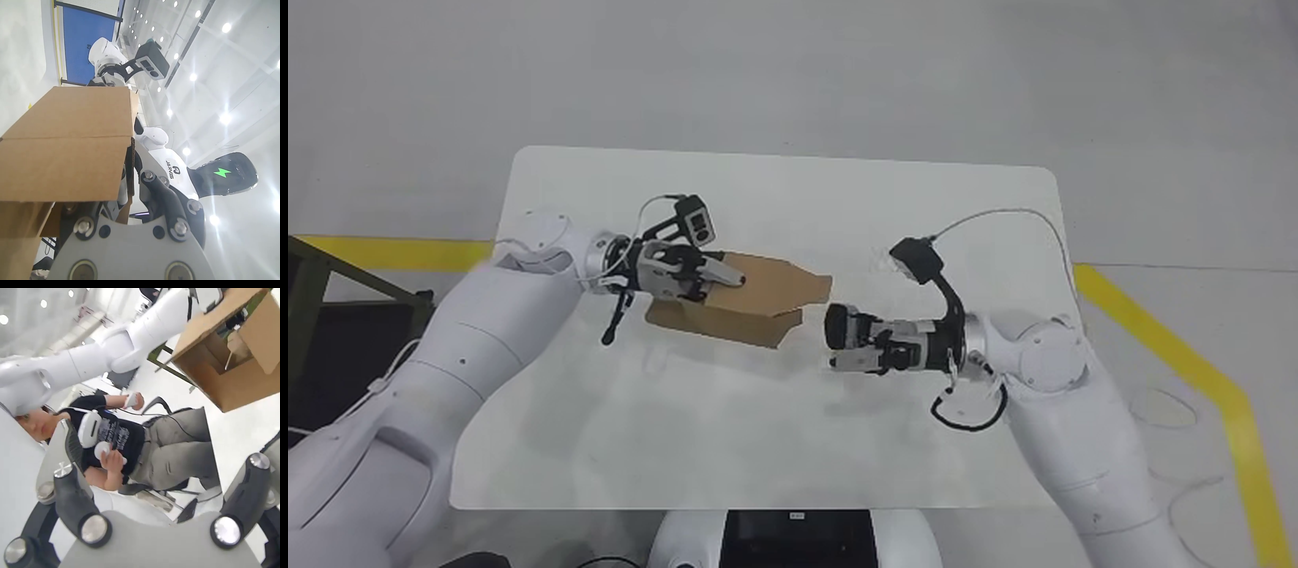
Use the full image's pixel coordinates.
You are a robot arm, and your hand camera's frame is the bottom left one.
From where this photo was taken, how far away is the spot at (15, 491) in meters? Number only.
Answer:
0.311
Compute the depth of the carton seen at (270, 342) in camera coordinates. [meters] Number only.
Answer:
0.090
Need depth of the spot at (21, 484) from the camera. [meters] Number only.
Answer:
0.319
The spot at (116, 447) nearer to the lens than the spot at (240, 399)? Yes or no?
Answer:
no
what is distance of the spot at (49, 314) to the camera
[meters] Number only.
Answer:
4.627
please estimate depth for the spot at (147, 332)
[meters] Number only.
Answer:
0.373
